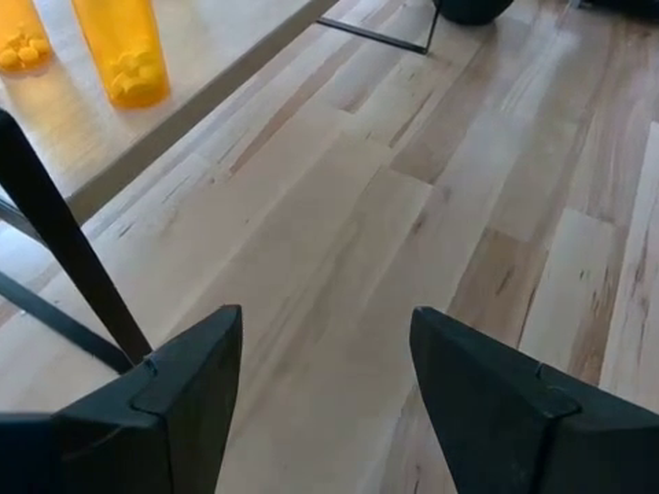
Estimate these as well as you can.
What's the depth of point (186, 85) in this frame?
The depth is 15.8 centimetres.

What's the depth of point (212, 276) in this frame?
The depth is 28.4 centimetres.

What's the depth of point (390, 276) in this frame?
The depth is 29.4 centimetres.

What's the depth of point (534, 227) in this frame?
The depth is 32.8 centimetres.

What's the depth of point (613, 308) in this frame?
The depth is 29.0 centimetres.

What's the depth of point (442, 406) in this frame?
The depth is 9.1 centimetres.

